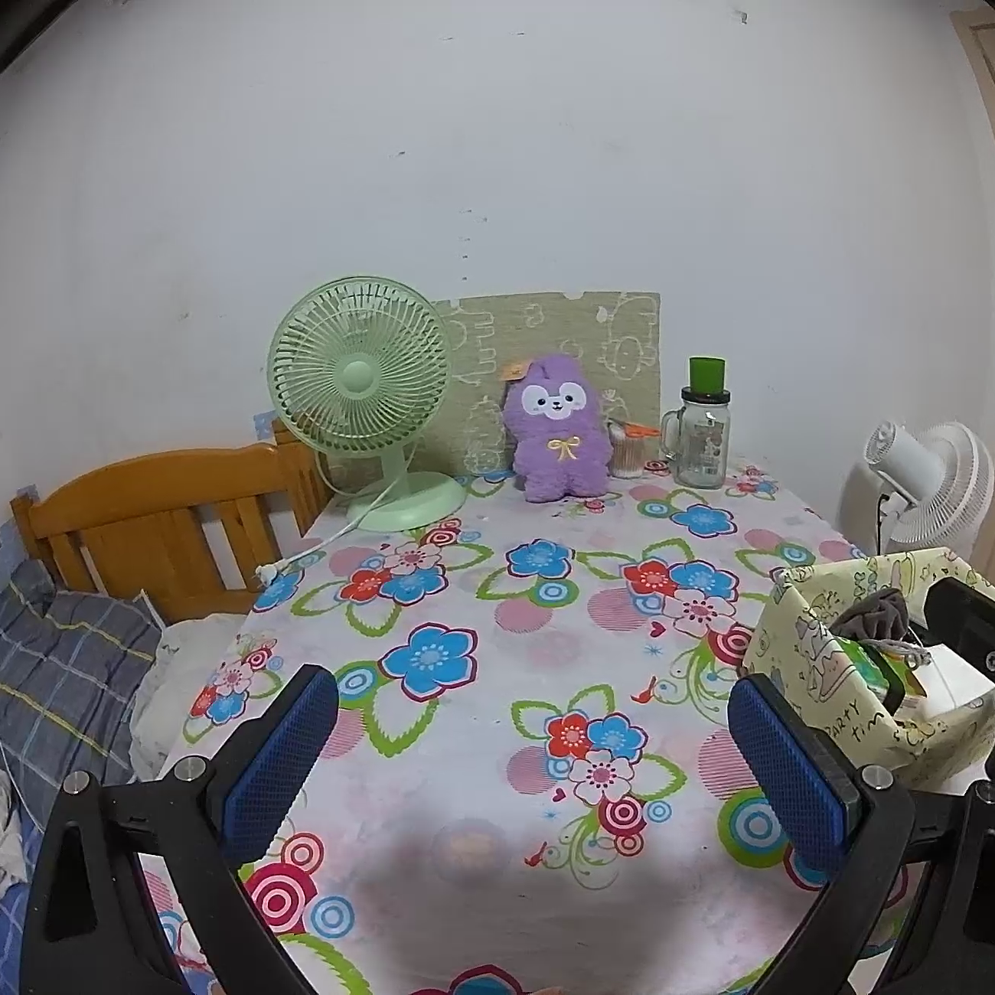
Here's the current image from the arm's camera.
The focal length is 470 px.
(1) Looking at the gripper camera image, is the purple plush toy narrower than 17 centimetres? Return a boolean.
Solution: True
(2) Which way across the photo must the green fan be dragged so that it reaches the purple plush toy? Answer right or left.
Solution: Right.
